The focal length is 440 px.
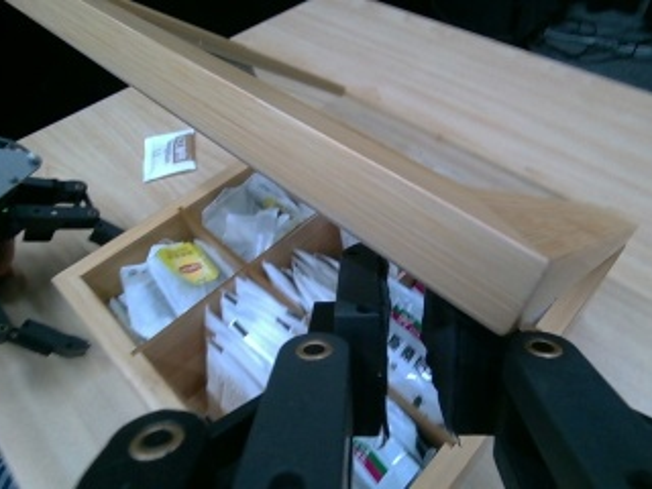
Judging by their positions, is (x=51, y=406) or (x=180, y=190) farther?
(x=180, y=190)

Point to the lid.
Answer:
(504, 253)

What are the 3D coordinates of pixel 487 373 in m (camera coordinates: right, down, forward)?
(0.028, 0.022, 0.073)

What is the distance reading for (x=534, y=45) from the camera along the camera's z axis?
1791mm

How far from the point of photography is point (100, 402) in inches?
11.48

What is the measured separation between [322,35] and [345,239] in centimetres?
39.8

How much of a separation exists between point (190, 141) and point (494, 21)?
1.568 meters

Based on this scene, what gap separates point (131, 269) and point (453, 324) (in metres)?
0.239

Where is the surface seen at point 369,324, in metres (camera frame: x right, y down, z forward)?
(0.008, 0.014, 0.076)

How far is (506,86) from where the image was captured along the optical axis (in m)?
0.465

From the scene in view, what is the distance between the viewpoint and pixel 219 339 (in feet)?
0.765

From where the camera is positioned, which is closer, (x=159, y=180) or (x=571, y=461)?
(x=571, y=461)

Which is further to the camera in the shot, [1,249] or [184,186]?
[184,186]

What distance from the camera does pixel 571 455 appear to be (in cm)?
4.8

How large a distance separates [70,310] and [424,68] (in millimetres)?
425

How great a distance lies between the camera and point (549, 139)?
1.318ft

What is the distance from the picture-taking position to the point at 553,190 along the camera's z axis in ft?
1.181

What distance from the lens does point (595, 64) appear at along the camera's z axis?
1657 millimetres
